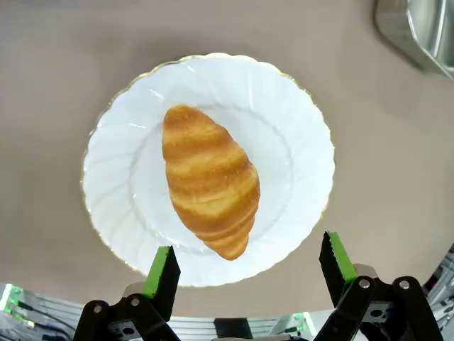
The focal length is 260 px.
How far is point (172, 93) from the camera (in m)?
0.176
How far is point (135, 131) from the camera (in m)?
0.183
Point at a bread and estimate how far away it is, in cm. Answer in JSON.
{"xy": [209, 182], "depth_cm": 17.4}
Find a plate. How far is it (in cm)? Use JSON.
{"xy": [298, 127], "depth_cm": 20.7}
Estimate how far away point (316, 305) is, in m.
0.366
